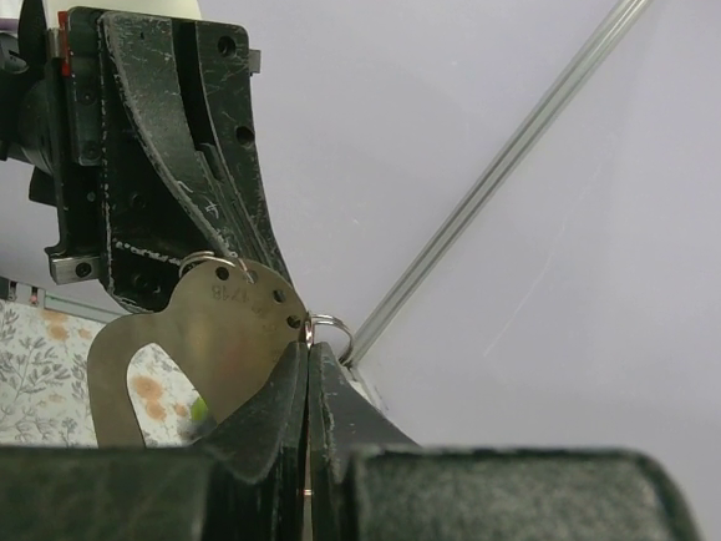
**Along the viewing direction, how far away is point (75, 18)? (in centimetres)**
16.2 cm

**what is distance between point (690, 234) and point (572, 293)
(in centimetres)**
17.3 cm

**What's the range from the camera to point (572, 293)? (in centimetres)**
85.9 cm

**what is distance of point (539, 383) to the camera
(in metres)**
0.854 m

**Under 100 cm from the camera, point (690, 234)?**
yes

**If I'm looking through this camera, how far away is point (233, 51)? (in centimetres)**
18.8 cm

